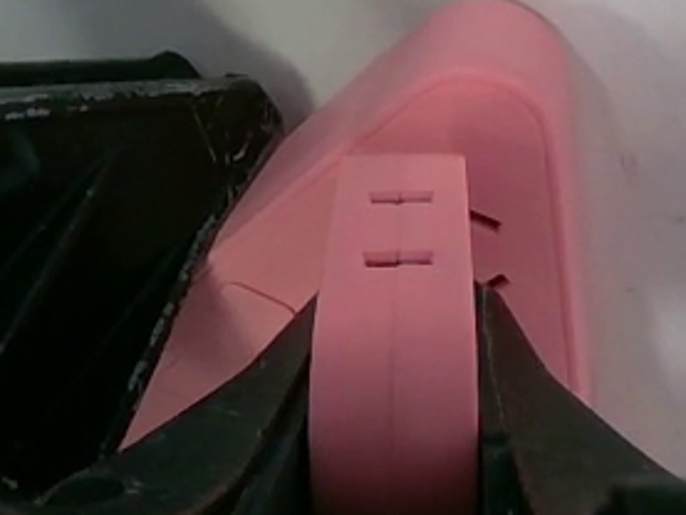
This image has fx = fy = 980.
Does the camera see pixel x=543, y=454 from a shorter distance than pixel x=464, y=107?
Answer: Yes
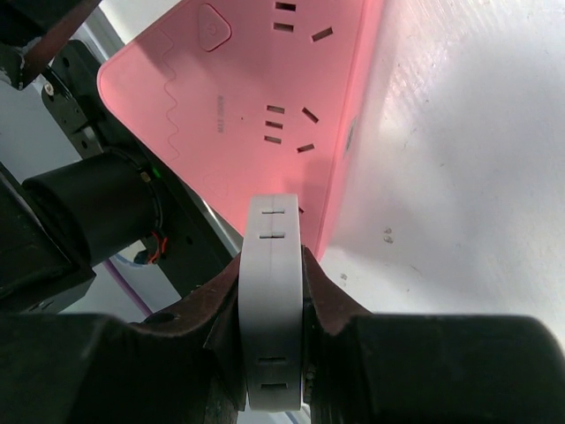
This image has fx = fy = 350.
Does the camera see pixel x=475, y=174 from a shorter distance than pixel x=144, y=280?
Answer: Yes
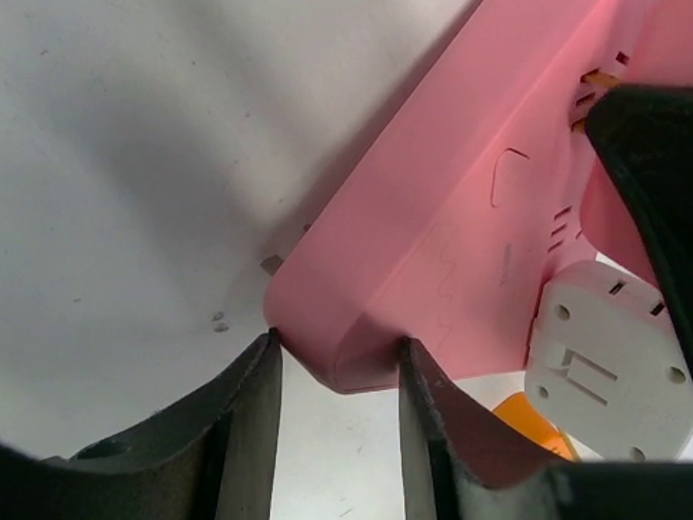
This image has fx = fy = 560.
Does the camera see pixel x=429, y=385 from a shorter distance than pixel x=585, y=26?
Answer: Yes
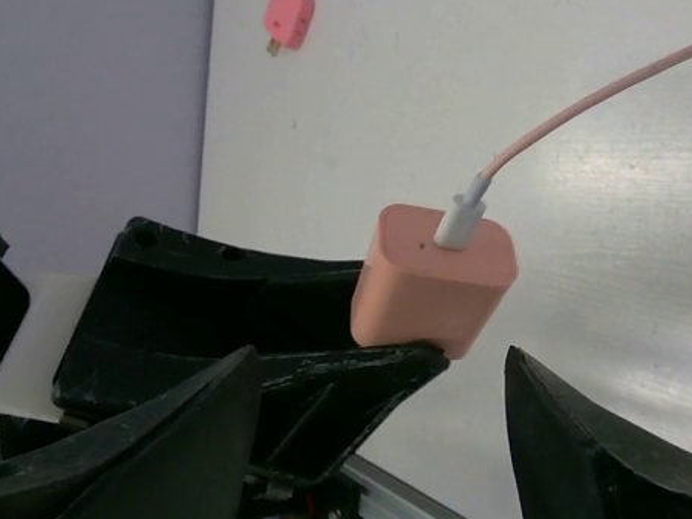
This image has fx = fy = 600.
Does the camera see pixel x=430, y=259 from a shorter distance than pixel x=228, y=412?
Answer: No
